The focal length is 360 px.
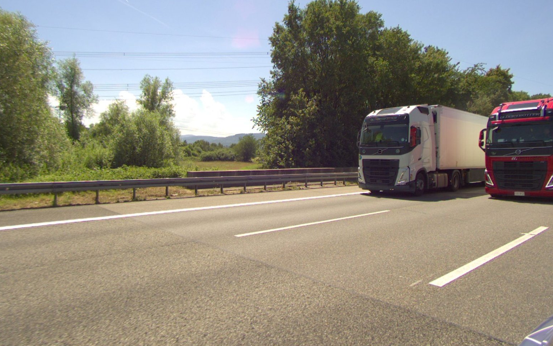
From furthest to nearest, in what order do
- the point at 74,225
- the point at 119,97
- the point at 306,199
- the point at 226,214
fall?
the point at 119,97 > the point at 306,199 > the point at 226,214 > the point at 74,225

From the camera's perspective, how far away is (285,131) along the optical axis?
26583 millimetres

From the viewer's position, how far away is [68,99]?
131ft

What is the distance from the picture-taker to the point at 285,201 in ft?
41.8

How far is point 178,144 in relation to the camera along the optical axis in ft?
135

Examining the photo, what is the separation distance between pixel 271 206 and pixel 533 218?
6.83 m

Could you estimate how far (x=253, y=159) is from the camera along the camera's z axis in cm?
2977

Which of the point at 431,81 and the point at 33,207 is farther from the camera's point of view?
the point at 431,81

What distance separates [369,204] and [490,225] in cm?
427

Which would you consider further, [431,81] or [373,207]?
[431,81]

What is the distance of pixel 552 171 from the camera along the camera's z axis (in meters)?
13.9

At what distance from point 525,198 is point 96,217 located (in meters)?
15.3

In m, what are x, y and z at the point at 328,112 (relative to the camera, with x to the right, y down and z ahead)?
(4.45, -5.01, 30.83)

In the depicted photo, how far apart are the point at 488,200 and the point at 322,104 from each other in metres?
19.3

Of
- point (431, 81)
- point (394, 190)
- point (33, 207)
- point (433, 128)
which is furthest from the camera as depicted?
point (431, 81)

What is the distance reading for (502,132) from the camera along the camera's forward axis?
16.2 meters

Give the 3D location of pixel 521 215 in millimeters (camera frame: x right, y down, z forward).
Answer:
(6400, 1061, 9883)

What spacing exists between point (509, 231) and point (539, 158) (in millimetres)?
8225

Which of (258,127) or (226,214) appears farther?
(258,127)

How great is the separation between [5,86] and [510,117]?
2025 centimetres

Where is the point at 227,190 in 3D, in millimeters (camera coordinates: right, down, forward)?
(-2217, 755, 16119)

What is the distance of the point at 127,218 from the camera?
28.6 ft

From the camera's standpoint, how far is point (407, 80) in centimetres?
3303
